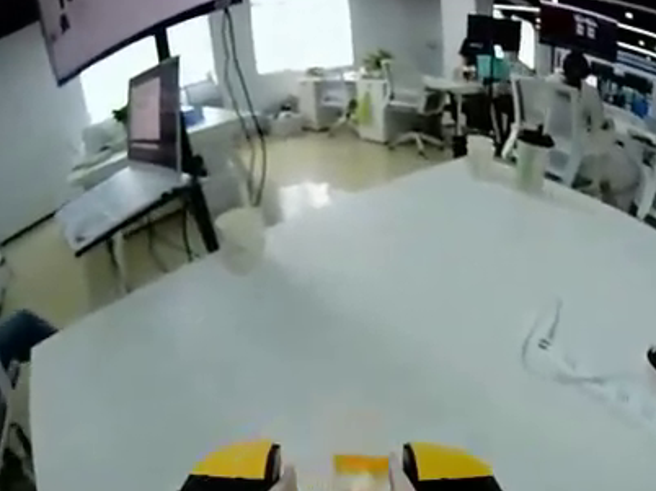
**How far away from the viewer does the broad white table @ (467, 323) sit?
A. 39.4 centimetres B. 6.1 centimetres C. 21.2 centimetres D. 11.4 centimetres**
A

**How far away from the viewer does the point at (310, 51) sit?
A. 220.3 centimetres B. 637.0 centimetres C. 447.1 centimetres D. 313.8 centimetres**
C

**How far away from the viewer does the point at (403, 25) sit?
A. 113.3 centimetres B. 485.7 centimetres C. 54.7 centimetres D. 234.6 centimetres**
B

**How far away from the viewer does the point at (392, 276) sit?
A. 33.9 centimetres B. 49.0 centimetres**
B

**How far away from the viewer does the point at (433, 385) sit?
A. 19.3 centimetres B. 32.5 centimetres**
B

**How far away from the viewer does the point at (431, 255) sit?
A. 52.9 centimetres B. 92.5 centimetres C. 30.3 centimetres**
A

